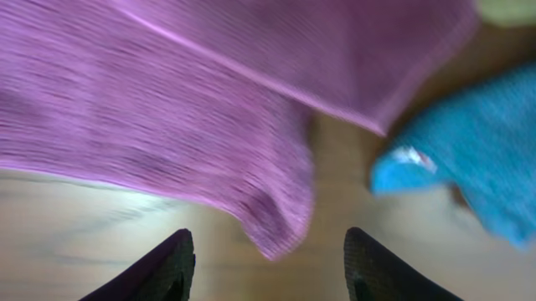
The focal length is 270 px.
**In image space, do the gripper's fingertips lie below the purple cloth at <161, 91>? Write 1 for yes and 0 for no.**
1.

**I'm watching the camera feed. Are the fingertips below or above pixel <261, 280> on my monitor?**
Above.

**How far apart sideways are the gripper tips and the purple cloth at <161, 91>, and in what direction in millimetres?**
Left: 57 mm.

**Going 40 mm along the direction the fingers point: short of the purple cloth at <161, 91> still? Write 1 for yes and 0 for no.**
1

